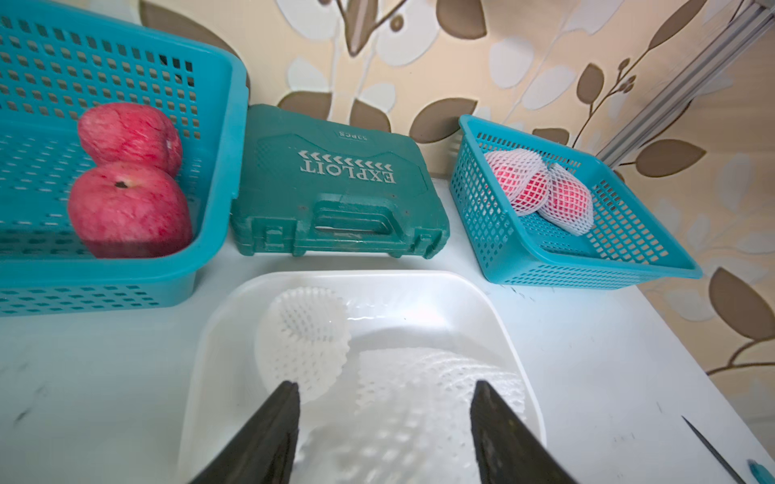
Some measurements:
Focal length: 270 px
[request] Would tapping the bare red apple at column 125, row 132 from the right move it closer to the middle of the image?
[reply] no
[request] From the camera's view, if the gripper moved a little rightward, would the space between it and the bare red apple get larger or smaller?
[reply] larger
